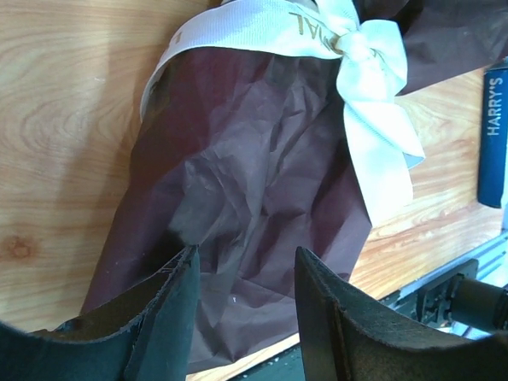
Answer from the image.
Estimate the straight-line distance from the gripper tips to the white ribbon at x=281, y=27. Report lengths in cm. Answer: 9.2
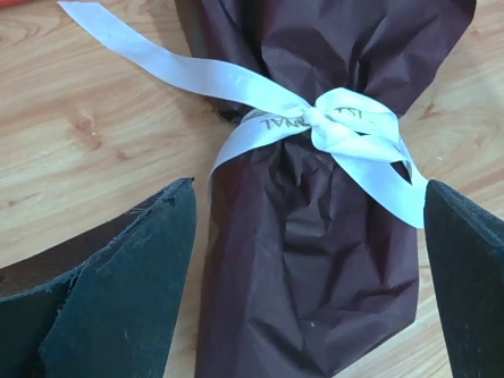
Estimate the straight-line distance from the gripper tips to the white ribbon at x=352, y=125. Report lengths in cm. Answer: 19.7
